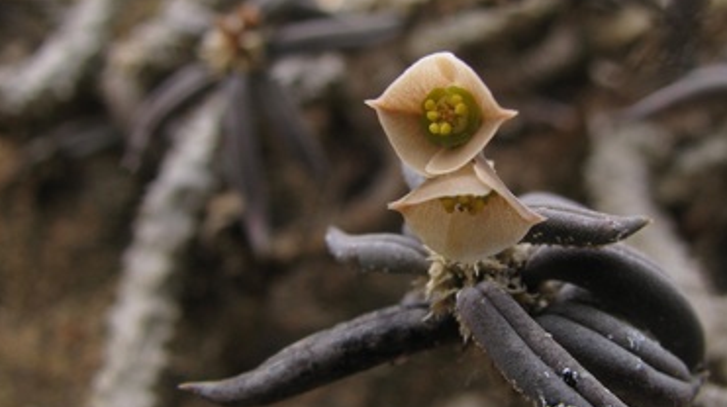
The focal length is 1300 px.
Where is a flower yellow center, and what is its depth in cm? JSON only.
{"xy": [451, 116], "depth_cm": 9.1}
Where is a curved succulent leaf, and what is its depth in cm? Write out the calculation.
Position in the image: (332, 357)
Endpoints: (191, 392), (451, 321)
Size in the image = sqrt((451 - 191)^2 + (392 - 321)^2) = 270 px
True size ≈ 2.0 cm
Depth = focal length * true size / size in the image = 1300 * 2.0 / 270 = 9.6 cm
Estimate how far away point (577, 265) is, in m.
0.097
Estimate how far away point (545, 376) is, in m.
0.089
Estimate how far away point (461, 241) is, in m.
0.092
